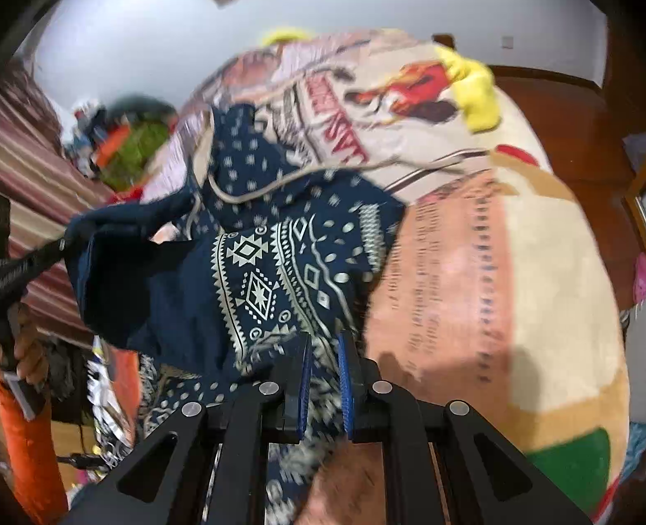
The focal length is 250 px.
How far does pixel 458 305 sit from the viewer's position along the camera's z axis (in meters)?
0.162

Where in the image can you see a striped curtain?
[28, 157]

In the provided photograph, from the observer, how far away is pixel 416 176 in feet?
0.711

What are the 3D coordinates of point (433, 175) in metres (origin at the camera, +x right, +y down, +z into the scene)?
(0.100, -0.080, 0.207)

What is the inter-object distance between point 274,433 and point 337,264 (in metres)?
0.157

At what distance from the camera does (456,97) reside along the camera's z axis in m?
0.265

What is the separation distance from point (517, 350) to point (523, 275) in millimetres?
57

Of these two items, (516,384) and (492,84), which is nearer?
(516,384)

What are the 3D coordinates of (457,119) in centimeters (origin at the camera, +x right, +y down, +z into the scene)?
(16.9, -18.3, 25.3)

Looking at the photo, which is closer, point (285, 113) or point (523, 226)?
point (523, 226)

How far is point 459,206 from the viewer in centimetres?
18.4

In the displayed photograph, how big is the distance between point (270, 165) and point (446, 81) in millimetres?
289

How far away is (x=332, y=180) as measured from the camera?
0.252 meters

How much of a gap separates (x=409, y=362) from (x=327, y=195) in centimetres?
17.4

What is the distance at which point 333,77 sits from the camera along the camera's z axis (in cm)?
34.9

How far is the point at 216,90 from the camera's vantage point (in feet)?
1.832

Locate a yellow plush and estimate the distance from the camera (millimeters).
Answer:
[474,91], 264 millimeters

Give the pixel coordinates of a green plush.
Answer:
[131,154]

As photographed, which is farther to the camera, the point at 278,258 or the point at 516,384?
the point at 278,258

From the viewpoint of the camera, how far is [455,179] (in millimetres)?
193
